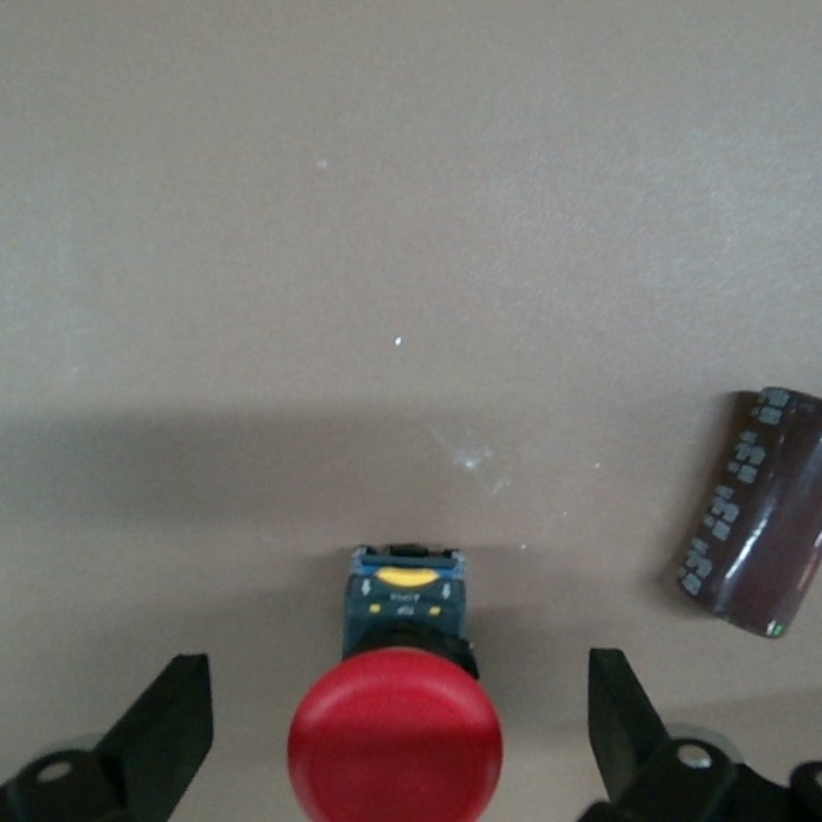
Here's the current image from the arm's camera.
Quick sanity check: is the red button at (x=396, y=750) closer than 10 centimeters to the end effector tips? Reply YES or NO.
YES.
